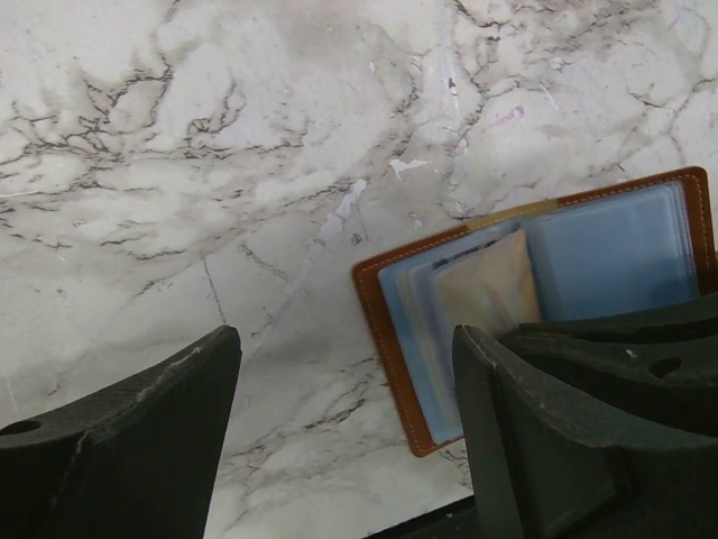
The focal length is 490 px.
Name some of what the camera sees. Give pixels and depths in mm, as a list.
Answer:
- holder (384, 326): 222 mm

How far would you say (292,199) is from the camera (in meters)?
0.207

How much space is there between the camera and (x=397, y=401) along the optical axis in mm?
232

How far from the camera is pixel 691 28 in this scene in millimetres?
266

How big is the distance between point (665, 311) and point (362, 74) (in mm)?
150

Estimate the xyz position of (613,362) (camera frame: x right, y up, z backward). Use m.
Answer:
(0.082, -0.030, -0.153)

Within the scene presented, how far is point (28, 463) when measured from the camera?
5.6cm

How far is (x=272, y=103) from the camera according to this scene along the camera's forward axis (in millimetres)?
199

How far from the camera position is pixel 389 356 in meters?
0.226

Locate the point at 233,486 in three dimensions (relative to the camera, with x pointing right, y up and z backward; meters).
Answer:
(-0.055, -0.096, -0.214)

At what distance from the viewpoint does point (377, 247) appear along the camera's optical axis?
0.727 feet

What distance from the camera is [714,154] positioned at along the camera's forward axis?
0.283 m

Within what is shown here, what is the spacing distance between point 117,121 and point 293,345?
0.112 meters

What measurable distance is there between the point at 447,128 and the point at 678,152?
5.92 inches

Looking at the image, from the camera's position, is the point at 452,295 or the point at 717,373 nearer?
the point at 717,373

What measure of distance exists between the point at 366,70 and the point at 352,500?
199 mm

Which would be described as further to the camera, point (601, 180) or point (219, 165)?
point (601, 180)
